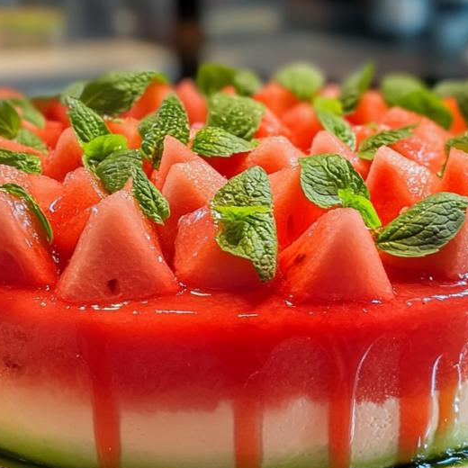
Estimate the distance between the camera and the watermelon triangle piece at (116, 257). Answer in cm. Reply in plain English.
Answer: In this image, the depth of the watermelon triangle piece at (116, 257) is roughly 42.6 cm.
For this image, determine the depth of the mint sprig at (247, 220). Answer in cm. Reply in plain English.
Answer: From where the picture was taken, the mint sprig at (247, 220) is about 42.2 cm away.
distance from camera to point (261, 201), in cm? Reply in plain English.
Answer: Judging by eye, point (261, 201) is 43.4 cm from the camera.
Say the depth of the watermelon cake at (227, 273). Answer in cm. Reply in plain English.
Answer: The watermelon cake at (227, 273) lies at roughly 42.8 cm from the camera.
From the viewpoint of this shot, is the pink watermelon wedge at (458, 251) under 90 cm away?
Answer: Yes.
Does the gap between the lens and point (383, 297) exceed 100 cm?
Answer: No.
